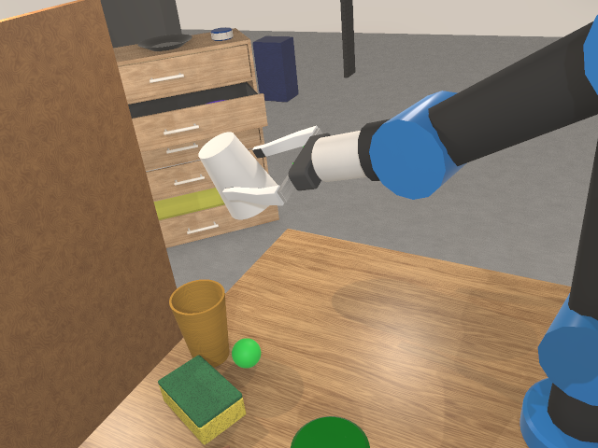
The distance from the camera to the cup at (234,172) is 74.4 cm.
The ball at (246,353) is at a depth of 71.8 cm.
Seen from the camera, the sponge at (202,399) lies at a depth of 65.4 cm.
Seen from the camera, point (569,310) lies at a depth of 51.7 cm.
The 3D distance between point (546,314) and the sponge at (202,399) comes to 49.3 cm.
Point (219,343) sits 72.9 cm from the camera.
